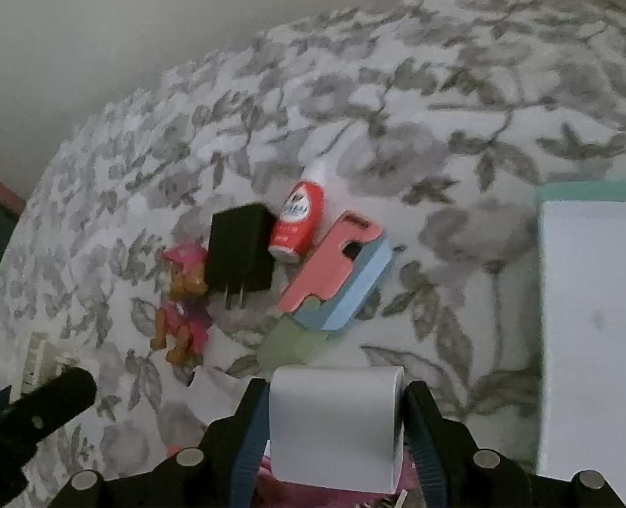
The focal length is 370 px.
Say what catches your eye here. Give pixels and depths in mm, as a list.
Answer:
- red-and-white bottle (296,221): 227 mm
- pale grey rounded box (336,424): 106 mm
- pink toy dog (181,301): 230 mm
- black charger (241,248): 225 mm

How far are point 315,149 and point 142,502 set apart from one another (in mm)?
247

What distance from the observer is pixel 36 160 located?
92.0cm

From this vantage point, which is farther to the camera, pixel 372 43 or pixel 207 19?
pixel 207 19

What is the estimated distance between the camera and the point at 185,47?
1.706 ft

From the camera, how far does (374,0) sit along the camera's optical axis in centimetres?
38.2

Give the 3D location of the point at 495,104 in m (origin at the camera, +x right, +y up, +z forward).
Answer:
(0.129, 0.112, 0.226)

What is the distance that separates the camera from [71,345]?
1.012 ft

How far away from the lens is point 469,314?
175 millimetres

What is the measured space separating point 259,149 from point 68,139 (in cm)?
65.5

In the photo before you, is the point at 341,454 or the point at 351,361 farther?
the point at 351,361

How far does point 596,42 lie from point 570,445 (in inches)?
13.17

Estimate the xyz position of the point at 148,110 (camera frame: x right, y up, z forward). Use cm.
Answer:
(-24.7, 22.0, 48.6)

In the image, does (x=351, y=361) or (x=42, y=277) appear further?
(x=42, y=277)

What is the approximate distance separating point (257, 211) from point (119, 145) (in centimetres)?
37.8

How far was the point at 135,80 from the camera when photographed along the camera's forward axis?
1.953 ft

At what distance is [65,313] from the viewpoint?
338mm

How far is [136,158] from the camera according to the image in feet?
1.37
